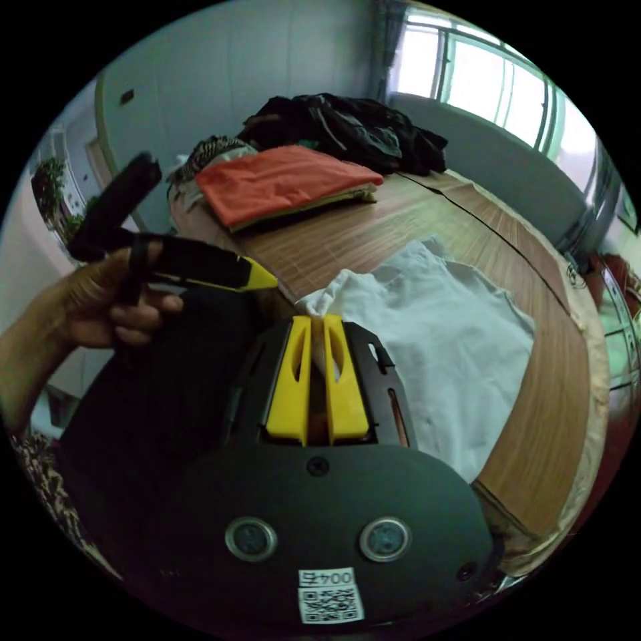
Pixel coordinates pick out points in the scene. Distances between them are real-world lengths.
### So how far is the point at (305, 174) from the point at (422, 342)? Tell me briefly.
Around 43.0 cm, point to point.

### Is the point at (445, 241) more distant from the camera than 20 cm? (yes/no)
Yes

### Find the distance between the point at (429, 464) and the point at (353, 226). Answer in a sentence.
The distance is about 40.6 cm.

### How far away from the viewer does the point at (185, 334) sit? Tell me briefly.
Approximately 19.1 cm.

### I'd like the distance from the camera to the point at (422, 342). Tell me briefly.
Estimated at 20.2 cm.

